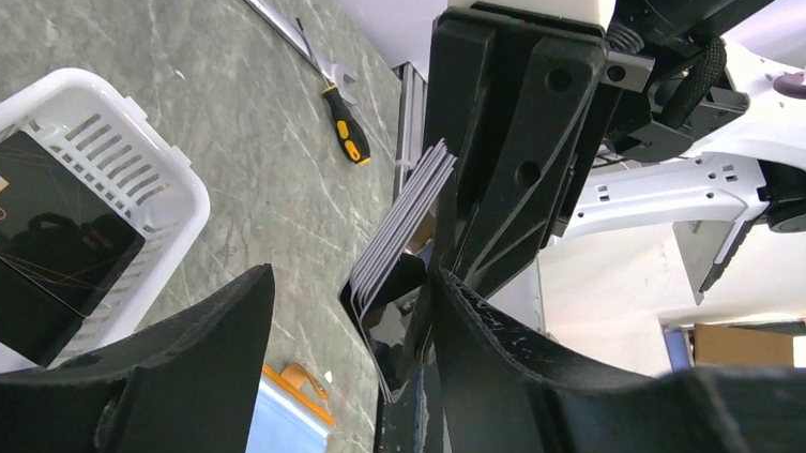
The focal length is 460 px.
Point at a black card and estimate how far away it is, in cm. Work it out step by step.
Location: (15, 201)
Edges: (3, 260), (71, 173)
Apparent size = sqrt((71 - 3)^2 + (260 - 173)^2) = 110 px
Real size: about 5.7 cm
Distance from the camera = focal length * real size / apparent size = 460 * 5.7 / 110 = 23.8 cm
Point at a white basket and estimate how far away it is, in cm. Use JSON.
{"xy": [69, 110], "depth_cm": 24.5}
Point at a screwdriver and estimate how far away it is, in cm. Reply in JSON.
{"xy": [349, 133], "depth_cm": 47.6}
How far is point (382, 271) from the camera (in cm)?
11.7
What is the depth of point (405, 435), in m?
0.45
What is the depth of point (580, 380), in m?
0.06
